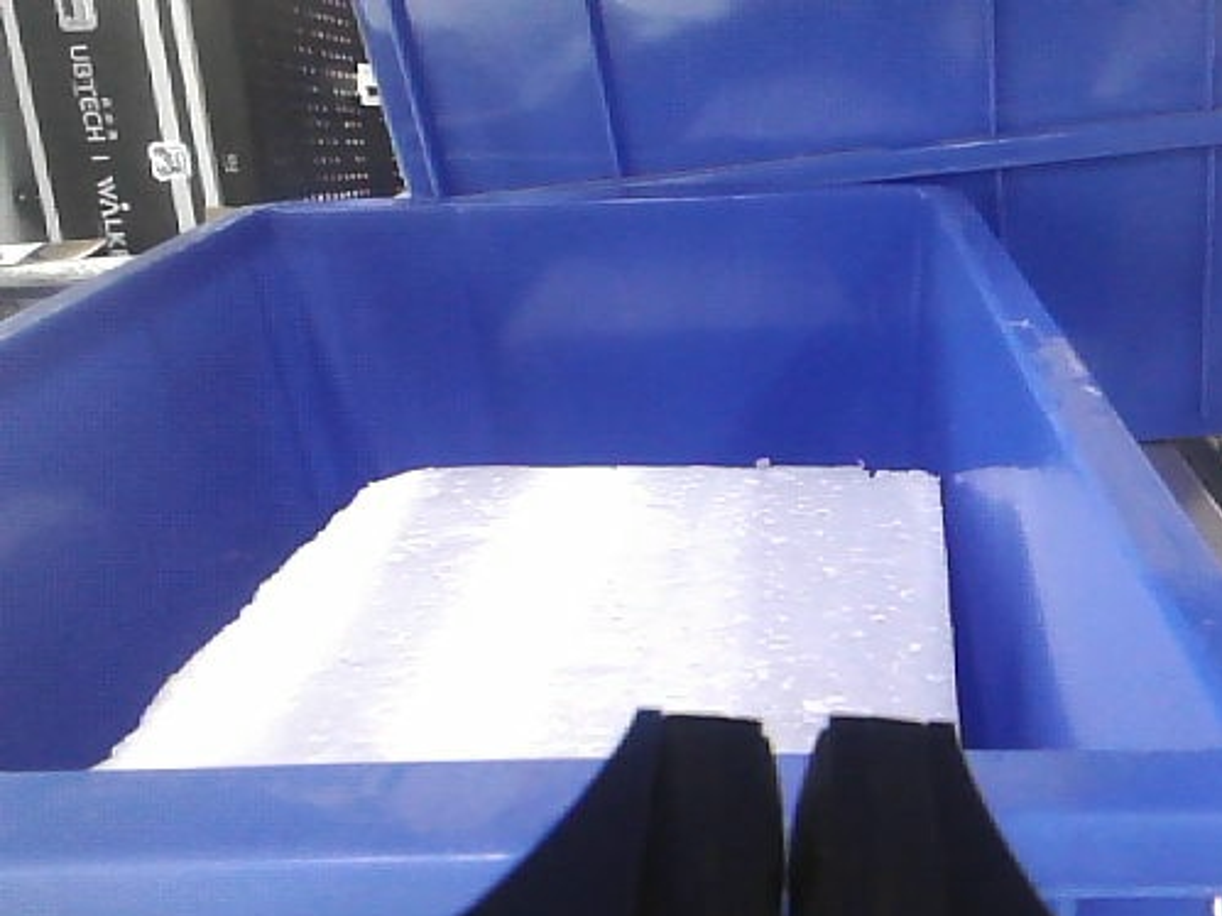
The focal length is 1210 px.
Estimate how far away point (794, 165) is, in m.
0.594
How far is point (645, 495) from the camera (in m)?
0.488
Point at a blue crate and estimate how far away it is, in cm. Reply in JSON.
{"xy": [209, 397], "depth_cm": 50.7}
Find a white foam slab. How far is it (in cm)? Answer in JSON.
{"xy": [486, 611], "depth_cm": 40.7}
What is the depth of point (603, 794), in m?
0.102
